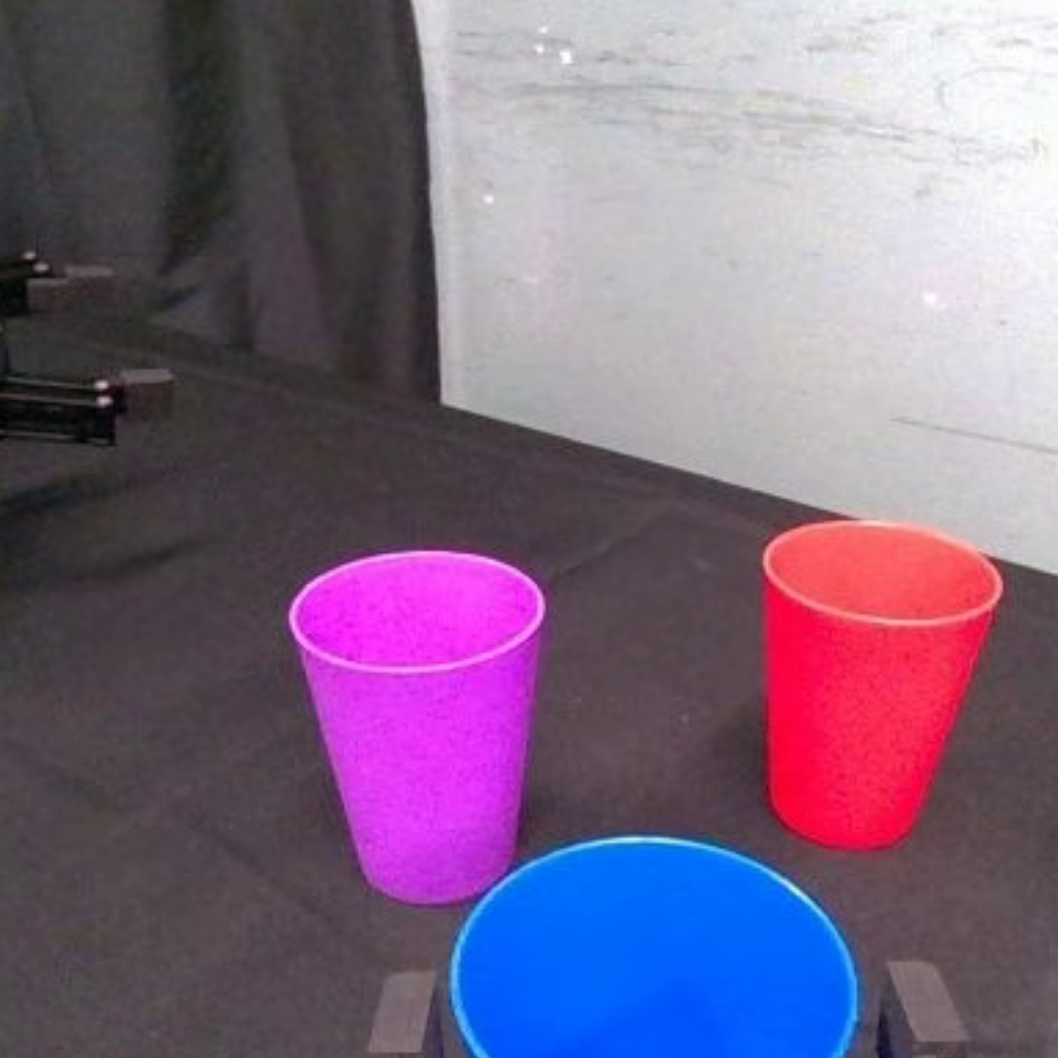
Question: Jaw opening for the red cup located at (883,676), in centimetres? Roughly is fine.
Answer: 6 centimetres

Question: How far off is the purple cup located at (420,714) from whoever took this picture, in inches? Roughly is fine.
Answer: 10 inches

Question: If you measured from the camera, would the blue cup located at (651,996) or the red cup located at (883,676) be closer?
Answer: the blue cup

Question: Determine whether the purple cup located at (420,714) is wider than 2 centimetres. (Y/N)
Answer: Y

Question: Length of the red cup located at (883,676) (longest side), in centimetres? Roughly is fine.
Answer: 10 centimetres

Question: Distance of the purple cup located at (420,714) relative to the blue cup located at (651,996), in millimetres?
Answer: 89 millimetres

